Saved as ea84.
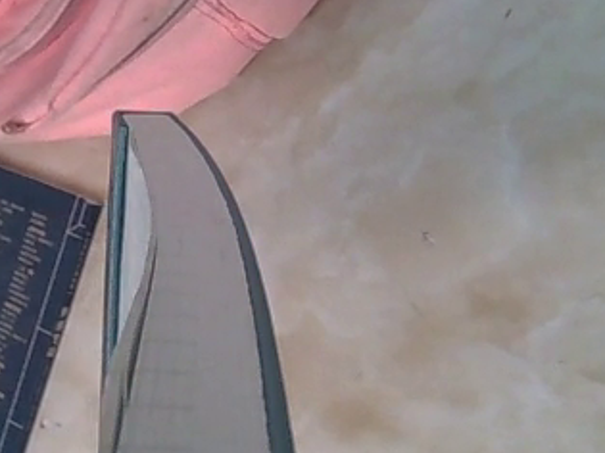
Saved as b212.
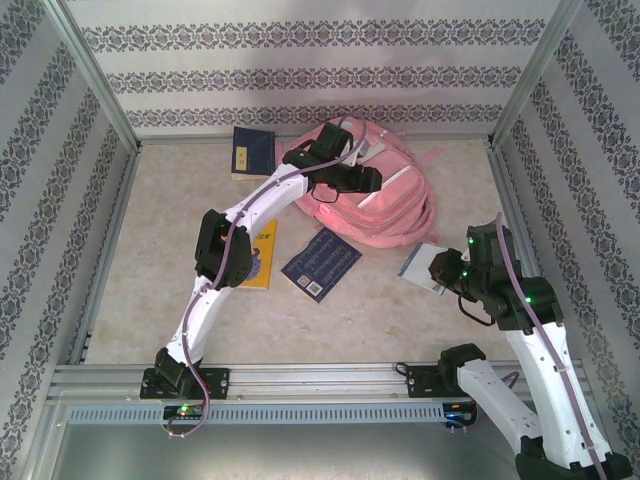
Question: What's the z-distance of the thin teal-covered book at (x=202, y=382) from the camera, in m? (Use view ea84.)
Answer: 0.068

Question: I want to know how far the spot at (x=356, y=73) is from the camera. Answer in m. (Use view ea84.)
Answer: 0.322

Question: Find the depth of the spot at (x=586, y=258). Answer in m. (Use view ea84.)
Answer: 0.284

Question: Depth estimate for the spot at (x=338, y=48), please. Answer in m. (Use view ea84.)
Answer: 0.326

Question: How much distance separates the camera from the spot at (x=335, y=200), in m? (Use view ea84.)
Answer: 0.318

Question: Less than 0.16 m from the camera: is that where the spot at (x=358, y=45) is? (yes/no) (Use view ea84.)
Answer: no

